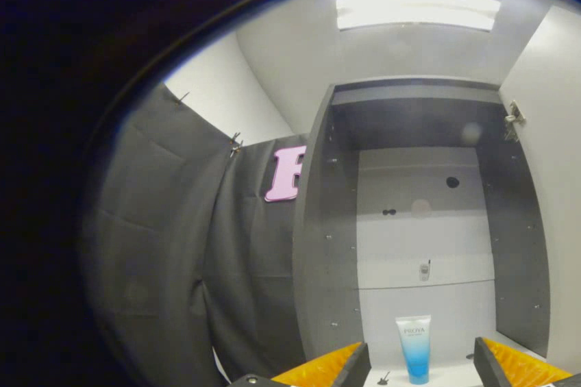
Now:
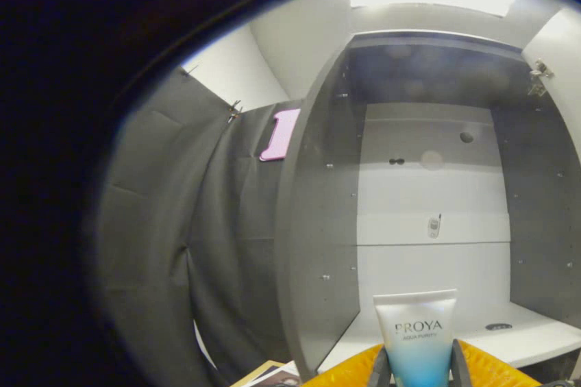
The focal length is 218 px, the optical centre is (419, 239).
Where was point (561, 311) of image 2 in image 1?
[534, 339]
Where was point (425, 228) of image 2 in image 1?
[416, 273]
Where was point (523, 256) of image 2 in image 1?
[505, 294]
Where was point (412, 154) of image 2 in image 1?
[403, 203]
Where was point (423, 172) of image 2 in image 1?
[413, 221]
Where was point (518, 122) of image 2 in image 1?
[498, 167]
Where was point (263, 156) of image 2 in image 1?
[268, 196]
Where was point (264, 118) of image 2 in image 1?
[265, 155]
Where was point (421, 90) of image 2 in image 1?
[407, 138]
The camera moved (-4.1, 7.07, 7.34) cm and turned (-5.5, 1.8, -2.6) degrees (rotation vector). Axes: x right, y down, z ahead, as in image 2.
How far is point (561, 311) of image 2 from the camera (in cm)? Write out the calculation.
Same point in image 1: (534, 339)
Lens distortion: too large to triangulate
Estimated depth ≈ 29.9 cm
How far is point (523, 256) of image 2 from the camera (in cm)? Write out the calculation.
Same point in image 1: (505, 294)
Lens distortion: too large to triangulate
Estimated depth ≈ 44.4 cm
